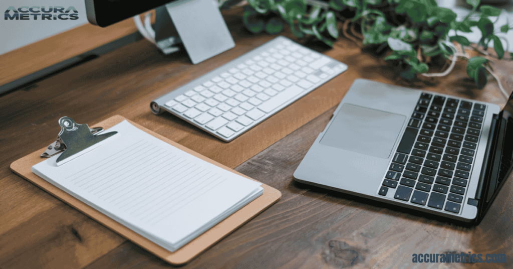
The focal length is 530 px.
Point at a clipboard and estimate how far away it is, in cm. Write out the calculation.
Location: (131, 234)
Opposite edges: (12, 170), (248, 220)
Apparent span = √((248 − 12)² + (220 − 170)²) = 241 px
Real span ≈ 30.1 cm
Distance = focal length × real span ÷ apparent span = 530 × 30.1 ÷ 241 = 66.2 cm
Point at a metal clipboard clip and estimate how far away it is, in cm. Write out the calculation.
Location: (74, 139)
Opposite edges: (41, 153), (116, 131)
Apparent span = √((116 − 41)² + (153 − 131)²) = 78 px
Real span ≈ 11.1 cm
Distance = focal length × real span ÷ apparent span = 530 × 11.1 ÷ 78 = 75.4 cm
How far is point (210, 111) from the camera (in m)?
0.833
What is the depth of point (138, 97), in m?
0.899
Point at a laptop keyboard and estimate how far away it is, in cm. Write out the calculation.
Location: (436, 153)
Opposite edges: (414, 204), (460, 100)
Apparent span = √((460 − 414)² + (204 − 100)²) = 114 px
Real span ≈ 15.9 cm
Distance = focal length × real span ÷ apparent span = 530 × 15.9 ÷ 114 = 73.9 cm
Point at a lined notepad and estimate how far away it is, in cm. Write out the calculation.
Location: (151, 186)
Opposite edges: (36, 164), (254, 199)
Apparent span = √((254 − 36)² + (199 − 164)²) = 221 px
Real span ≈ 28.5 cm
Distance = focal length × real span ÷ apparent span = 530 × 28.5 ÷ 221 = 68.3 cm
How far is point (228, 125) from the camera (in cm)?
81.2
